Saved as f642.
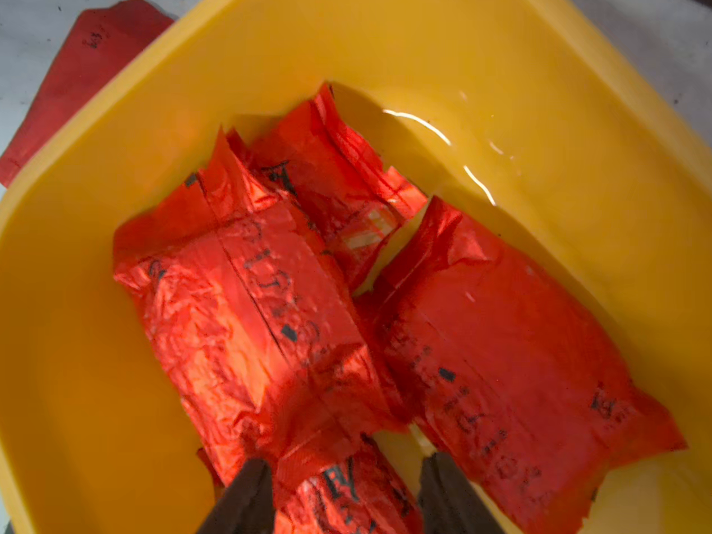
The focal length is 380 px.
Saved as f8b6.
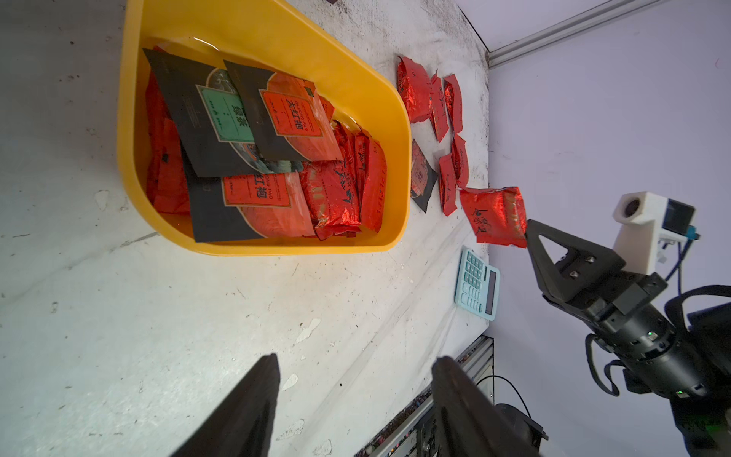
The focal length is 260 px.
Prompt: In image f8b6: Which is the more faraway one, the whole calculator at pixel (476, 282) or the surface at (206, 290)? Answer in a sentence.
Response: From the camera's viewpoint, the farther of the whole calculator at pixel (476, 282) and the surface at (206, 290) is the whole calculator at pixel (476, 282).

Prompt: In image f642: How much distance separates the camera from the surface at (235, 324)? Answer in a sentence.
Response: Looking through the camera, the surface at (235, 324) is about 10.3 cm away.

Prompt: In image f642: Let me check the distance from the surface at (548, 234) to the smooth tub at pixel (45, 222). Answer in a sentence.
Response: From the surface at (548, 234) to the smooth tub at pixel (45, 222) it is 15.2 cm.

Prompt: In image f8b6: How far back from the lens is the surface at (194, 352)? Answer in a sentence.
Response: The z-distance from the camera to the surface at (194, 352) is 19.6 cm.

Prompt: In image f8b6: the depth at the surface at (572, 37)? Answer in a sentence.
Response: The surface at (572, 37) has a depth from the camera of 60.1 cm.

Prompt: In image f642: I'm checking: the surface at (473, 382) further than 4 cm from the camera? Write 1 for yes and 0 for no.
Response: 1

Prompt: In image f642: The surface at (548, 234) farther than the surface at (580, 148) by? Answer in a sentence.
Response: Depth-wise, the surface at (548, 234) exceeds the surface at (580, 148) by 3.5 cm.

